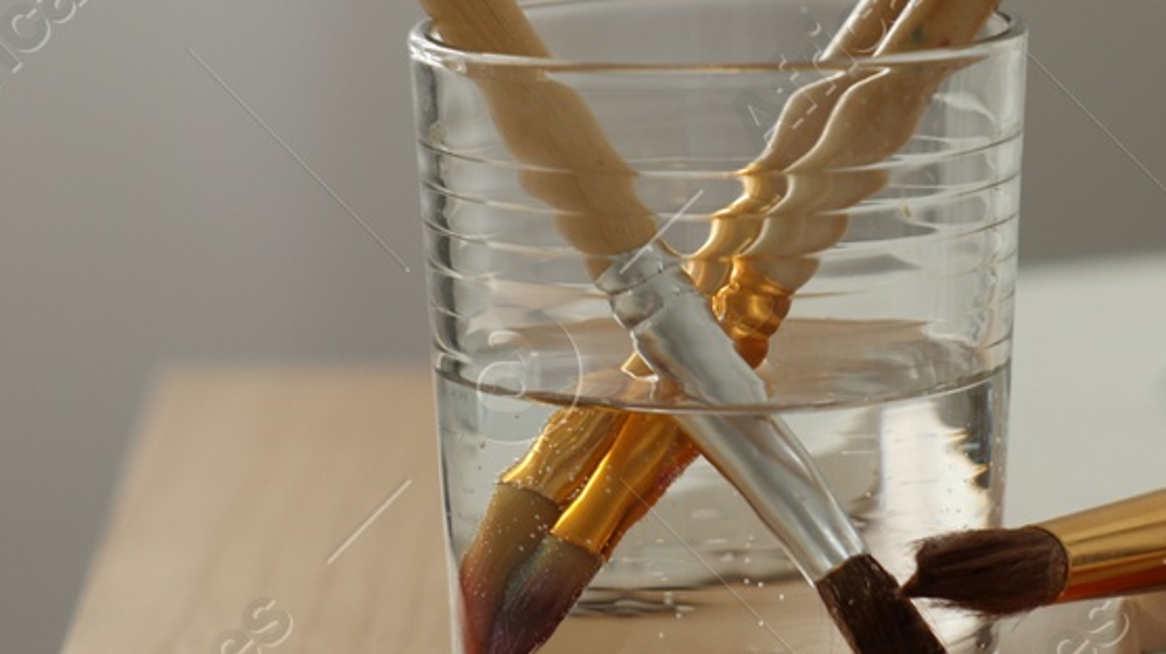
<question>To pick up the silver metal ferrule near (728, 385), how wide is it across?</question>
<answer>1.0 centimeters</answer>
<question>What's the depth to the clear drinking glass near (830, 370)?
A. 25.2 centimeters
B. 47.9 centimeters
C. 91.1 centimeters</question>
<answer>B</answer>
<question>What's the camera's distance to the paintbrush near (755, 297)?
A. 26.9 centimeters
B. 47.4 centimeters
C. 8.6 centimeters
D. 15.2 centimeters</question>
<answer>B</answer>
